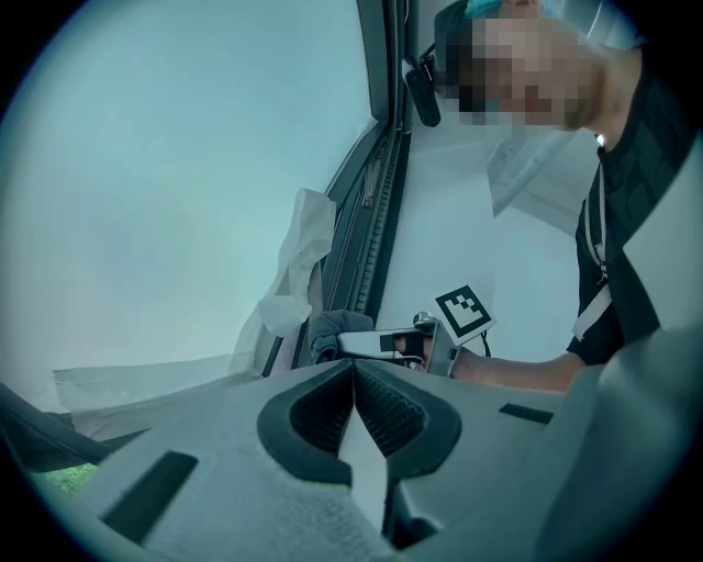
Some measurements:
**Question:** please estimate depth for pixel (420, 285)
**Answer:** 34.8 cm

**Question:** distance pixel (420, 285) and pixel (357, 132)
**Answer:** 44.5 cm

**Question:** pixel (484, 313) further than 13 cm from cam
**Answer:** Yes

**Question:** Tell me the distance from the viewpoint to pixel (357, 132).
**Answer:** 37.3 cm

